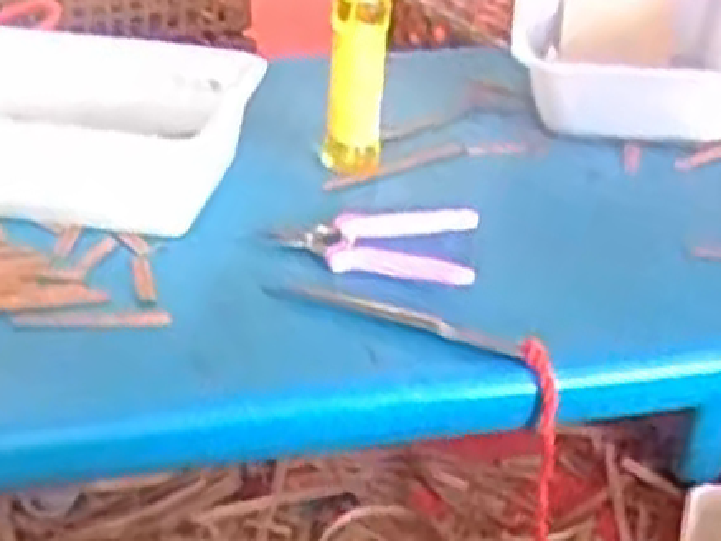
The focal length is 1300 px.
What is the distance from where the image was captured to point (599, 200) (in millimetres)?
1042

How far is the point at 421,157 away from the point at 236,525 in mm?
542

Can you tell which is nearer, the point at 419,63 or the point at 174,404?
the point at 174,404

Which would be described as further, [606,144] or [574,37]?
[574,37]

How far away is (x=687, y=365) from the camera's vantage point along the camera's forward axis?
30.49 inches

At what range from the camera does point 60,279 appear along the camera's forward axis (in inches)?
32.23

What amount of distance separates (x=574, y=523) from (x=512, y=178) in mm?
544

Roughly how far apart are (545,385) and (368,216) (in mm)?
215

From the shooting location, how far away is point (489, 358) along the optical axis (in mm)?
756

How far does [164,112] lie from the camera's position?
98.6cm

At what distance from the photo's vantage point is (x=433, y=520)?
1.406 meters

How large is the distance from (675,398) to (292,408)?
237 mm

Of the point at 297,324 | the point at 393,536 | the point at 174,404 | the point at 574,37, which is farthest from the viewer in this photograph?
the point at 393,536

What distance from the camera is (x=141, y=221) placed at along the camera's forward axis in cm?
87.6

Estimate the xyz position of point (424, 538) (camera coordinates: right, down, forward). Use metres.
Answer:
(0.069, 0.286, 1.375)

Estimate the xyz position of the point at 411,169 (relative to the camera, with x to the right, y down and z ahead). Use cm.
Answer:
(4.0, -8.0, 102.1)

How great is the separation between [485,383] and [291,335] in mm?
122

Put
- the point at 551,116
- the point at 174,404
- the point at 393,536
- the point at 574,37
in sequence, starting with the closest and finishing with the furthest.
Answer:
the point at 174,404, the point at 551,116, the point at 574,37, the point at 393,536

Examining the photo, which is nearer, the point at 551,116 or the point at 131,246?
the point at 131,246

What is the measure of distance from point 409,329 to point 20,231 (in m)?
0.289

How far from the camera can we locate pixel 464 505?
144.5cm

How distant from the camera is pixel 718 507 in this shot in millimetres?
1422

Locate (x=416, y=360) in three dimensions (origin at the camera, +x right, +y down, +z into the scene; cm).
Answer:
(3.3, 5.2, 75.4)
